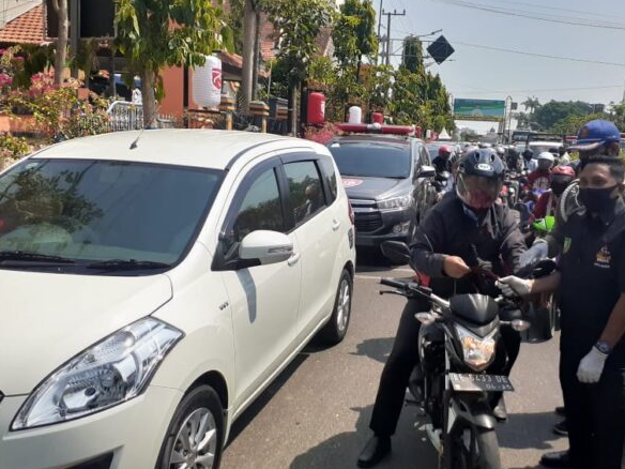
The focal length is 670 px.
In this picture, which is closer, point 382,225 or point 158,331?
point 158,331

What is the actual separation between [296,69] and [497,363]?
48.9 ft

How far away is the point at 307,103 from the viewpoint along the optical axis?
1933 cm

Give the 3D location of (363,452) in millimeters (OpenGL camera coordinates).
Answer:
(288, -1229, -3778)

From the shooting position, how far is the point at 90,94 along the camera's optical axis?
9.18m

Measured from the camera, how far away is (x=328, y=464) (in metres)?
3.77

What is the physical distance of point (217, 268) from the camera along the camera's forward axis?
11.0 feet

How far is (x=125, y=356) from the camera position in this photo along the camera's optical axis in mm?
2652

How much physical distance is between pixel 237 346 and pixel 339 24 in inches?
822

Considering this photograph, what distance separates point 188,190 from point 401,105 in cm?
2666

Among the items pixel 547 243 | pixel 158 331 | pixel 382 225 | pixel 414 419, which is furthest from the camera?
pixel 382 225

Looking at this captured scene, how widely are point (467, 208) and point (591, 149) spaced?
1006mm

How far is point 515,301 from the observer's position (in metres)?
3.28

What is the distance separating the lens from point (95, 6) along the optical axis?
25.2ft

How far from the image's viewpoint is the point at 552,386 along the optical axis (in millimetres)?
5074

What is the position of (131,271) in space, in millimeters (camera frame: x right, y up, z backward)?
(-835, -171, -3165)

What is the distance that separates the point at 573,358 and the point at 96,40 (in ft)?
22.0

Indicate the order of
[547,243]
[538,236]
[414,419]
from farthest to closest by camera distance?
1. [538,236]
2. [414,419]
3. [547,243]

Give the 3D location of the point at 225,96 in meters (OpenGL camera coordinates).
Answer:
(-2.03, 3.21, -15.85)

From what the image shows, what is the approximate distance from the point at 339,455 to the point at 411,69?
42.5 m

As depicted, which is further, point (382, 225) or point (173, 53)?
point (382, 225)

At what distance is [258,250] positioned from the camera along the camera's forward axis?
3.39 metres

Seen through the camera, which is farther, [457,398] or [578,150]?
[578,150]
